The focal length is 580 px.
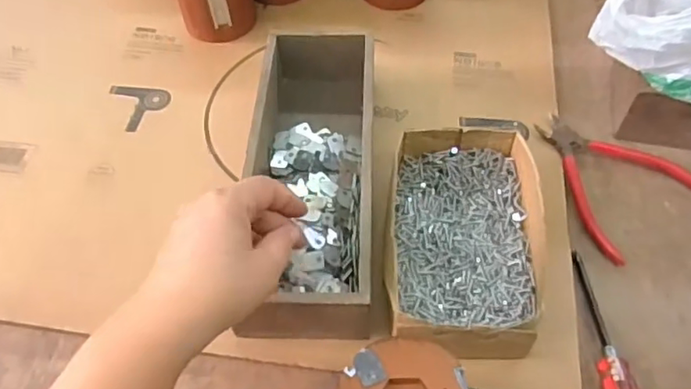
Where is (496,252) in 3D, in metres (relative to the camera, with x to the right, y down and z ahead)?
(0.115, 0.044, 0.439)

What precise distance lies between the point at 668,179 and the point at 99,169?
0.515 m

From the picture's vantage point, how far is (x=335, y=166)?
0.506m

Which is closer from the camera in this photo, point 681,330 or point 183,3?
point 681,330

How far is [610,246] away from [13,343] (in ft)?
1.572

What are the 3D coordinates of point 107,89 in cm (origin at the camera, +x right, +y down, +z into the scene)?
(-24.1, -10.6, 58.7)

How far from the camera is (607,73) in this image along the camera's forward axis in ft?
1.959

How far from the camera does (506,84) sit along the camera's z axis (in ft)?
1.919

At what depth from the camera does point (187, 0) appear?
0.597 m

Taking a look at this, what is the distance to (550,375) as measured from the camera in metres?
0.420

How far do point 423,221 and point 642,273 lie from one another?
0.597ft

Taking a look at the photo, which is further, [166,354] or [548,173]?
[548,173]

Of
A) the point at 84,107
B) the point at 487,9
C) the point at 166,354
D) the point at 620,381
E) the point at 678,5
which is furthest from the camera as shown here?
the point at 487,9

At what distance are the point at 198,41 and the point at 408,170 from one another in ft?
0.955

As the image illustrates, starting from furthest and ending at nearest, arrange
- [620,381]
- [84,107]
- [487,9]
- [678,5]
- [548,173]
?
[487,9] → [84,107] → [548,173] → [678,5] → [620,381]

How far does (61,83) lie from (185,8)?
0.148 m

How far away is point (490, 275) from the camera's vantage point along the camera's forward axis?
0.424 m

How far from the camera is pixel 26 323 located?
1.490 ft

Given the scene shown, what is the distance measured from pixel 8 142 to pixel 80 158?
0.263 ft

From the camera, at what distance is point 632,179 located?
52.3cm

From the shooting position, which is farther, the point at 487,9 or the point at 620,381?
the point at 487,9

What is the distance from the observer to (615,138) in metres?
0.552

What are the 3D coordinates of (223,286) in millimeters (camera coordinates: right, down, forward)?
(-61, 46, 290)
